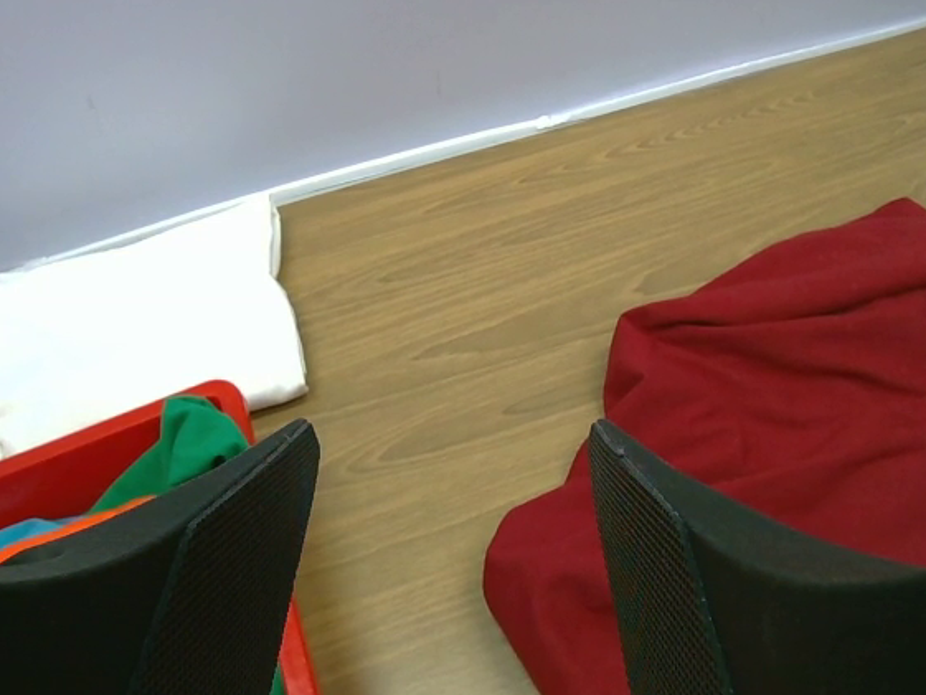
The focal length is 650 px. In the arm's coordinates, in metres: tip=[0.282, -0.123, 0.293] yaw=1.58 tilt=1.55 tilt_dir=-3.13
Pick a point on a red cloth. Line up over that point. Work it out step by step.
Red cloth: at (822, 383)
Spot straight below the gripper: (508, 694)
Error right in the image ~ 0.226 m
Error up in the image ~ 0.187 m
Image right, in the arm's axes = (cos(yaw), sin(yaw)) = (cos(1.58), sin(1.58)) = (-0.009, 1.000)
Image up, in the arm's axes = (-sin(yaw), cos(yaw)) = (-1.000, -0.009)
Move = error right * image right + error up * image up = 0.226 * (-0.009, 1.000) + 0.187 * (-1.000, -0.009) = (-0.189, 0.224) m
Goal = tip + move = (0.282, -0.123) + (-0.189, 0.224) = (0.093, 0.101) m
Length of the move = sqrt((-0.189)**2 + 0.224**2) = 0.293 m
Lined up to begin with (within 0.02 m)? 0.293 >= 0.02, so no
